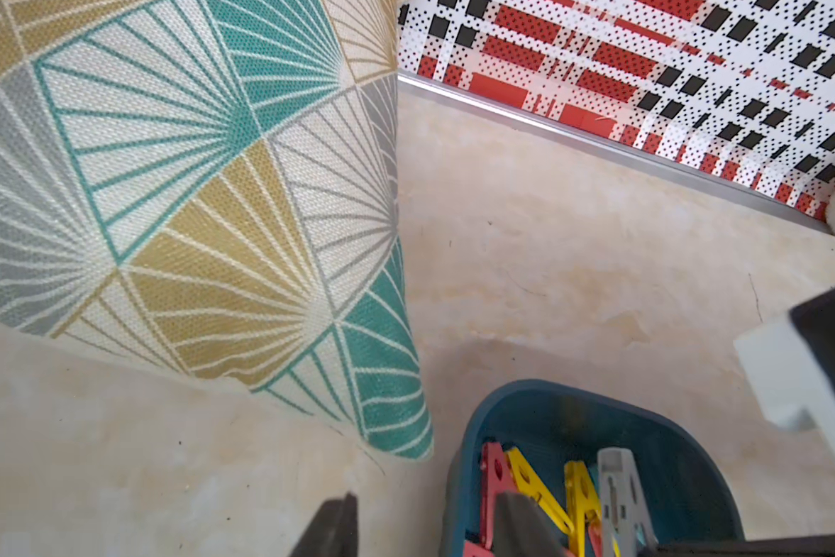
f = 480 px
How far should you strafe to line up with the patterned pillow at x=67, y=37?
Left: 5 inches
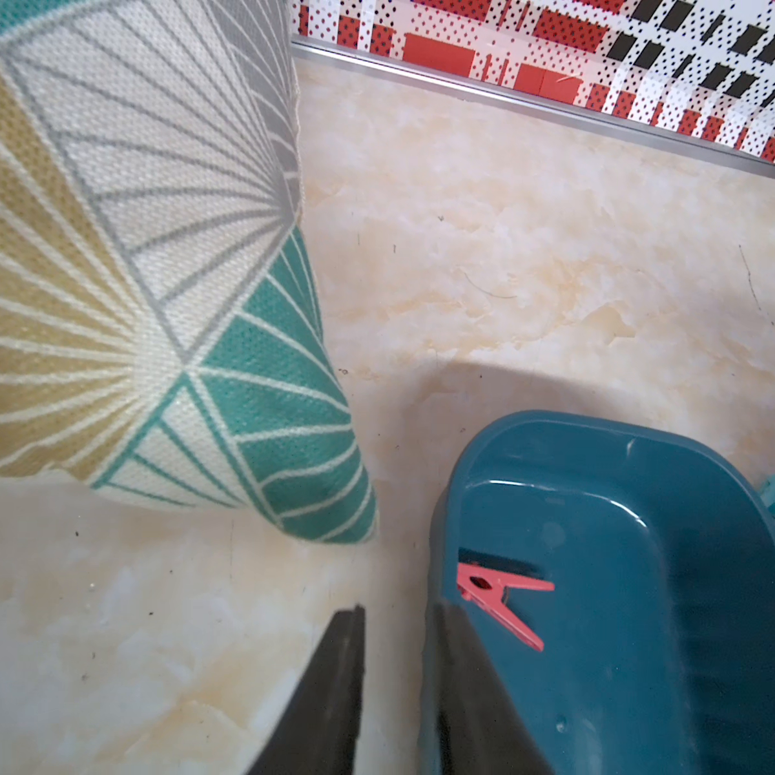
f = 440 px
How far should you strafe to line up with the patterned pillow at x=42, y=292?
Left: 3 inches
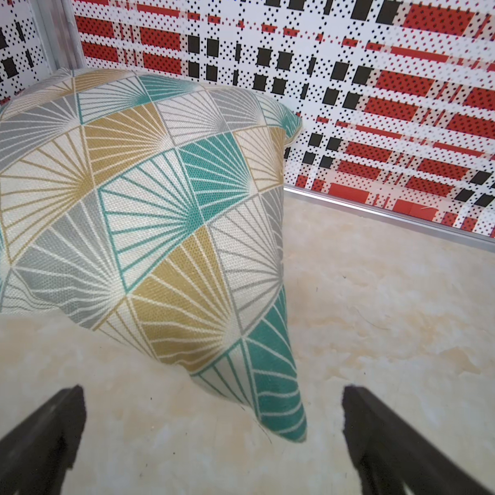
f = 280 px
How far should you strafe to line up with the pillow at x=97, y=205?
Left: 3 inches
